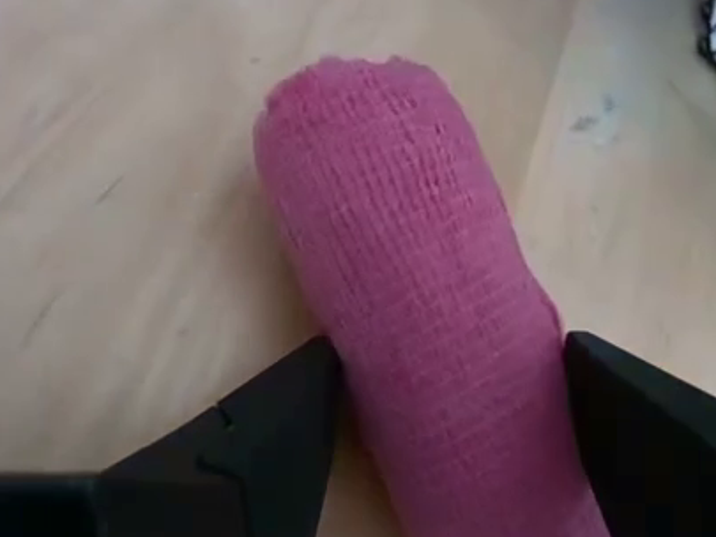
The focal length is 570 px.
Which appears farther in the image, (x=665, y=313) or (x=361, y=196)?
(x=665, y=313)

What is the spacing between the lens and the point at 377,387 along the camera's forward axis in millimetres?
95

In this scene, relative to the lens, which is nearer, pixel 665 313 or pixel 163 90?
pixel 163 90

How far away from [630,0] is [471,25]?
8.1 cm

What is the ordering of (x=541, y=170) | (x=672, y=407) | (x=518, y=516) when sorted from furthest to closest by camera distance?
(x=541, y=170)
(x=518, y=516)
(x=672, y=407)

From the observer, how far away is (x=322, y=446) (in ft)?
0.298

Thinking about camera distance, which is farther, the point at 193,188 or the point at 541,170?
the point at 541,170

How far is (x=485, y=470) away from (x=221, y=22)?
9.9 centimetres

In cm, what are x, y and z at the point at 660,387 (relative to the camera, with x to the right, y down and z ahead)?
(4.3, 1.7, 7.9)

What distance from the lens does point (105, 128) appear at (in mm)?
101

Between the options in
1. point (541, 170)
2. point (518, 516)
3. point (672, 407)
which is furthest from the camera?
point (541, 170)

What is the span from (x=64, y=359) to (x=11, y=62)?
0.164ft

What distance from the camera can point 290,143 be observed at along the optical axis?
0.315 feet

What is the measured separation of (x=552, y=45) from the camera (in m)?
0.164

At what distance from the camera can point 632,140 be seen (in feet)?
0.562

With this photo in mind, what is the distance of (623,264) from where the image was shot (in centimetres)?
15.5

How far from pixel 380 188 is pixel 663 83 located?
0.146 metres

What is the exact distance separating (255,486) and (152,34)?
8.7cm

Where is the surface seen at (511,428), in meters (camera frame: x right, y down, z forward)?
(0.025, 0.026, 0.093)

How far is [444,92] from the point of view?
0.102 m

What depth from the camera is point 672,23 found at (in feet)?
0.658

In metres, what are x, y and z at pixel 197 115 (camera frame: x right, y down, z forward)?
(-0.030, -0.029, 0.109)

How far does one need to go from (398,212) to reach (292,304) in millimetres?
29
